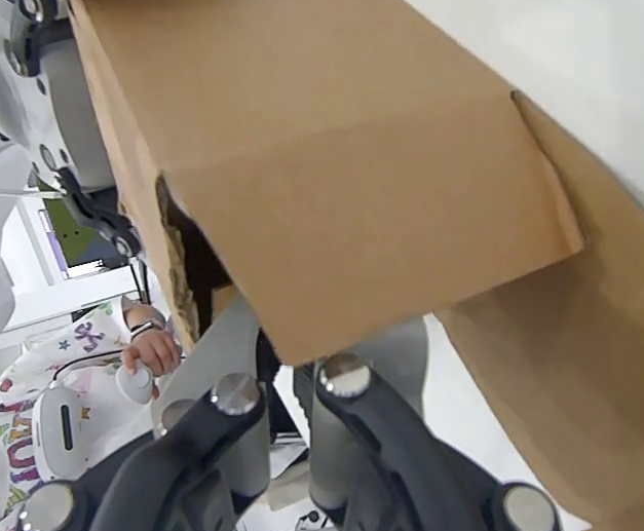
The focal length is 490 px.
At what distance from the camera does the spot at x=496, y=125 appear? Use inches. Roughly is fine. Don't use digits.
Four inches
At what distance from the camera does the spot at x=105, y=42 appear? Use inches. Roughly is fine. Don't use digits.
Four inches
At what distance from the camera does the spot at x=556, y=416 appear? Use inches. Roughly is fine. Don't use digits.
Five inches
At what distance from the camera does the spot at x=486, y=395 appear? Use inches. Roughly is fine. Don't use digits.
Six inches
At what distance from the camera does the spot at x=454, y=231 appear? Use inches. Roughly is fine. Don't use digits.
Four inches
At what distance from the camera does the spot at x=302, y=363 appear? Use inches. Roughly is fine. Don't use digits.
Three inches
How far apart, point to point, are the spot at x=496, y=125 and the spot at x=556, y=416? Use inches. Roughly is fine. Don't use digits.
Three inches
